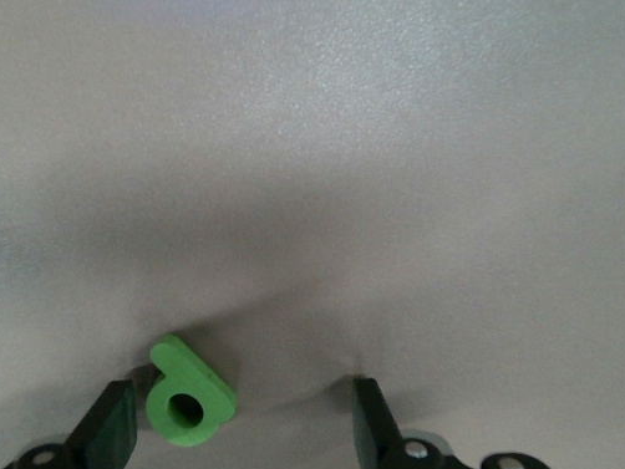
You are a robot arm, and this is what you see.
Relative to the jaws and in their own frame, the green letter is 2 cm left, 1 cm up and 2 cm back.
